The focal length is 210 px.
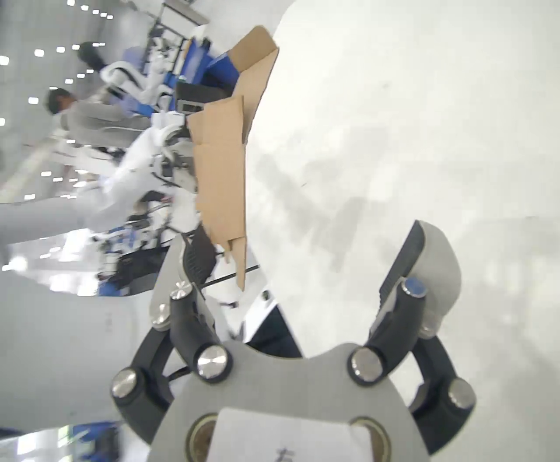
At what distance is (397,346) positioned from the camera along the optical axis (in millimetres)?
65

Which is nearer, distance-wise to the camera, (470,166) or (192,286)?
(192,286)

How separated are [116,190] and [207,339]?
0.573 m

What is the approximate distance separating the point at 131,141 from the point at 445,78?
192.3 cm

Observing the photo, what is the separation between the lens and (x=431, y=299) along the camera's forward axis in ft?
0.268

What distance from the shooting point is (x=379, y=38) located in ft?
1.089

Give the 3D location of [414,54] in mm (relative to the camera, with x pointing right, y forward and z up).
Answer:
(183, 284, 238)

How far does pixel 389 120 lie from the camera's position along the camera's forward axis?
29.8cm

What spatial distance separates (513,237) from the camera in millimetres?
185

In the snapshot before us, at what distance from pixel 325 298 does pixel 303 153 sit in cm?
27.6

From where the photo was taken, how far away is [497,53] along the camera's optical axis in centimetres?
21.1

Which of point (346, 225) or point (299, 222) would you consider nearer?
point (346, 225)

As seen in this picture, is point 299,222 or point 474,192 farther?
point 299,222

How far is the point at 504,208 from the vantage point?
193 mm

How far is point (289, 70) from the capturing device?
0.515 meters

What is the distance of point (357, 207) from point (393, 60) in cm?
23.2

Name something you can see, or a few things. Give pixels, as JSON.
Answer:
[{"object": "carton", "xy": [221, 174]}]

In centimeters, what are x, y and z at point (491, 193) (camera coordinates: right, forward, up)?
(20.6, 20.2, 2.8)
